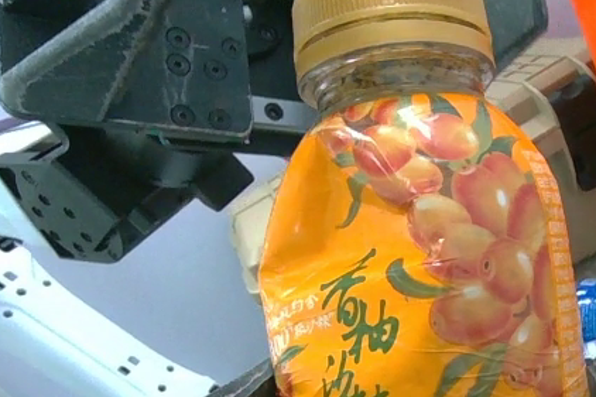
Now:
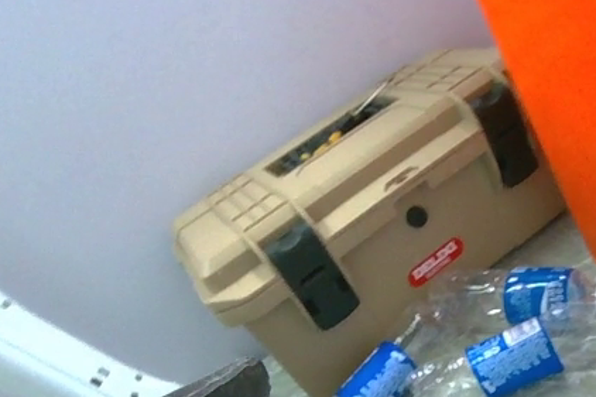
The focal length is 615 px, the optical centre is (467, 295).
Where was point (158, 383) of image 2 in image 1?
[191, 376]
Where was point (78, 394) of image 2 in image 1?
[104, 382]
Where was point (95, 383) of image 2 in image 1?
[123, 371]
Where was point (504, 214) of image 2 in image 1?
[578, 218]
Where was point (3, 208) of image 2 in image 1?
hidden
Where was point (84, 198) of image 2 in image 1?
hidden
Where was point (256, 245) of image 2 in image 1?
hidden
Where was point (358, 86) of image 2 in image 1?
hidden
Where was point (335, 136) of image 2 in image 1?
hidden
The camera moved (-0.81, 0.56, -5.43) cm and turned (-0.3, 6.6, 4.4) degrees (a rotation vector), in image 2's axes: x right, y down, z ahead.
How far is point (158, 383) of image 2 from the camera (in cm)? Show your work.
Same point in image 1: (191, 376)
Lens distortion: small
With the camera's turn undone = (191, 376) rotated by (0.3, -6.6, -4.4) degrees = (109, 403)
Parallax in x = 109 - 158 = -49 px
Pixels from centre = 109 - 467 = -358 px
Depth = (focal length · move right - pixels from centre · move ahead) / parallax = (615 · (-0.81) - (-358) · (-5.43)) / (-49) = (-498.15 - 1943.94) / (-49) = -2442.09 / (-49) = 49.8 cm
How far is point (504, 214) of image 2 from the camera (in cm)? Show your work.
Same point in image 1: (578, 218)
Lens distortion: small
With the camera's turn undone = (578, 218) rotated by (0.3, -6.6, -4.4) degrees = (500, 210)
Parallax in x = 500 - 504 = -4 px, too small to triangulate
Estimated depth ≈ 72.6 cm
